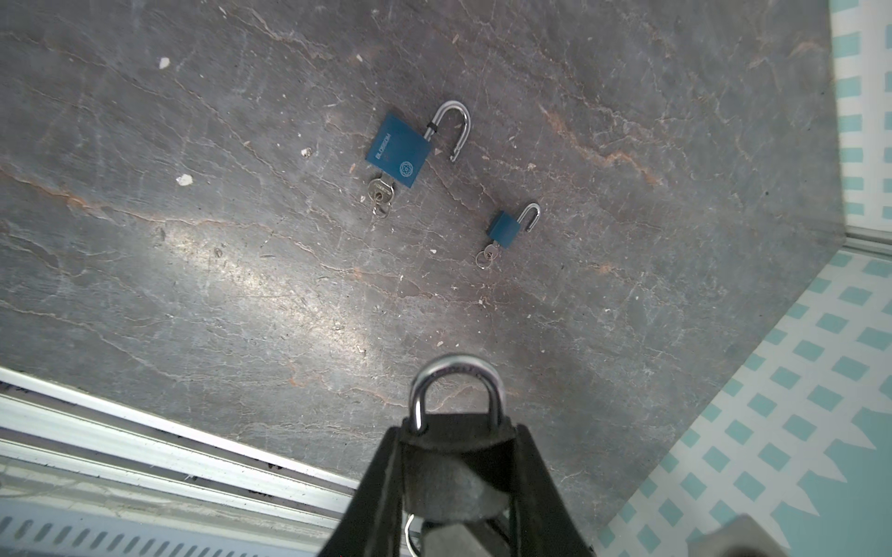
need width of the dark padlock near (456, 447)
About 1.3 in, judging by the image.

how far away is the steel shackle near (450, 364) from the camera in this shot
I'd say 3.6 in.

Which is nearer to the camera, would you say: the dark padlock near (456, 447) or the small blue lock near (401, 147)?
Pretty sure it's the dark padlock.

